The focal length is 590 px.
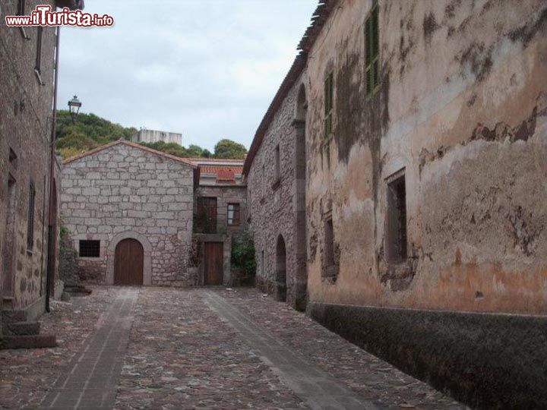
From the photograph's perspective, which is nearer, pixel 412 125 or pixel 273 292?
pixel 412 125

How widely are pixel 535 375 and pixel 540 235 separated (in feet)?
3.35

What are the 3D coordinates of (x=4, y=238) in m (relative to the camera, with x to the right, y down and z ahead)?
(-3.62, 0.44, 7.96)

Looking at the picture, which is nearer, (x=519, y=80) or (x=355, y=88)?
(x=519, y=80)

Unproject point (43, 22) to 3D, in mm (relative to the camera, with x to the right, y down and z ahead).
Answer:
(-3917, -3114, 10094)

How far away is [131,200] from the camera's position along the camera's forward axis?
76.5 feet

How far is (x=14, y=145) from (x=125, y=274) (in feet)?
50.3

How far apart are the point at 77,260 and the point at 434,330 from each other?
716 inches

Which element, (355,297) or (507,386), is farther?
(355,297)

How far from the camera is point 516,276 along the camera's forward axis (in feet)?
15.7

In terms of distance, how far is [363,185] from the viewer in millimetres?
9008

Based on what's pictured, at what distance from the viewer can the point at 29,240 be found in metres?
10.0

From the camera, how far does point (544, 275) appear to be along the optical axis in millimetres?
4402

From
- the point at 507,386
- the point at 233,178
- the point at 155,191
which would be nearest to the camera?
the point at 507,386

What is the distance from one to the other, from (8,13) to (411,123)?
214 inches

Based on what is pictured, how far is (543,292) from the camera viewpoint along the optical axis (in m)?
4.40

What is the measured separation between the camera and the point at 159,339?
8914 millimetres

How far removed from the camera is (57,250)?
598 inches

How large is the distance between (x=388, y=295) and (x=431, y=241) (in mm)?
1542

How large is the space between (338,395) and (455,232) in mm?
1970

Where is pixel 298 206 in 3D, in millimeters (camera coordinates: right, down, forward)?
(580, 27, 13914)

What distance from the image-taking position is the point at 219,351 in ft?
26.4

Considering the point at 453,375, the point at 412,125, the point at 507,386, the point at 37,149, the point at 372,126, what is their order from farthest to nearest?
the point at 37,149
the point at 372,126
the point at 412,125
the point at 453,375
the point at 507,386
